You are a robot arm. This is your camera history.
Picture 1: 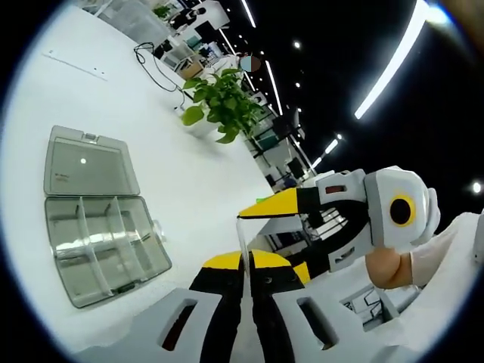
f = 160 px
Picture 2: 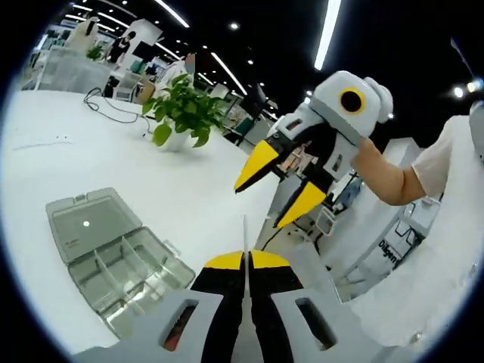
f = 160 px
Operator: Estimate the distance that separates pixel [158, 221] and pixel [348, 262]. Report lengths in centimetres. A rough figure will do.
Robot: 217 centimeters
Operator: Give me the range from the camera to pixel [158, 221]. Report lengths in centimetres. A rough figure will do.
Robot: 29 centimeters
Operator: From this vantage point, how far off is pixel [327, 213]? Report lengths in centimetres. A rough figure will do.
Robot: 225 centimeters
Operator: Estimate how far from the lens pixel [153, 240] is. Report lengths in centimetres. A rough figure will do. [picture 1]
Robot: 19 centimeters
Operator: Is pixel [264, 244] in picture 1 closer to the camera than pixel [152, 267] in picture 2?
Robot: no
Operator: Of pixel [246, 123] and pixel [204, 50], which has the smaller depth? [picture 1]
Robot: pixel [246, 123]
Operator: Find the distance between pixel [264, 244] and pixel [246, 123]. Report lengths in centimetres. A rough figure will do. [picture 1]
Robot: 262 centimeters
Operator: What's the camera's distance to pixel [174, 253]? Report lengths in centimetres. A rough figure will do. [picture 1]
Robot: 25 centimeters
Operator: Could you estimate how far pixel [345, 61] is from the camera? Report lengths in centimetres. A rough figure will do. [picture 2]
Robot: 178 centimeters
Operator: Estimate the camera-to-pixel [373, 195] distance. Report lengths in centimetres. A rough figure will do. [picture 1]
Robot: 11 centimeters
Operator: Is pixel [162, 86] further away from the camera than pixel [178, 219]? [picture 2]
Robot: yes
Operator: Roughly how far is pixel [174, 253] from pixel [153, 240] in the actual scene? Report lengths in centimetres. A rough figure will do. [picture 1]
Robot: 8 centimeters
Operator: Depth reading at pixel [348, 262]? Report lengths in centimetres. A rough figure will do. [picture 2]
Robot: 154 centimeters
